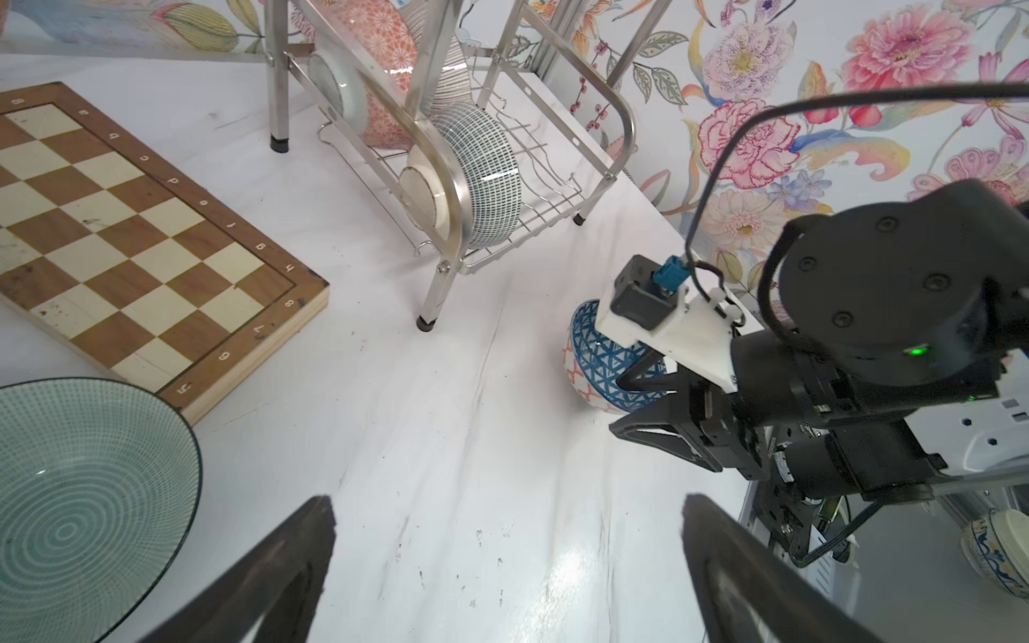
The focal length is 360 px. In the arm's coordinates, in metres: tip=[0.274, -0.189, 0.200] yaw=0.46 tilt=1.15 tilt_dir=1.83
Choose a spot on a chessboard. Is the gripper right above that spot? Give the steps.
Chessboard: at (137, 269)
Where the gripper would land: (382, 567)
Error right in the image ≈ -0.187 m
Error up in the image ≈ 0.144 m
Image right, in the arm's axes = (cos(yaw), sin(yaw)) = (cos(0.46), sin(0.46)) = (0.896, 0.444)
Image up, in the arm's axes = (-sin(yaw), cos(yaw)) = (-0.444, 0.896)
Move = error right × image right + error up × image up = -0.187 × (0.896, 0.444) + 0.144 × (-0.444, 0.896) = (-0.231, 0.046) m
Target = tip + move = (0.274, -0.189) + (-0.231, 0.046) = (0.043, -0.143) m
Distance to move = √((-0.231)² + 0.046²) = 0.236 m
Lined up (within 0.02 m)? 0.236 ≥ 0.02, so no
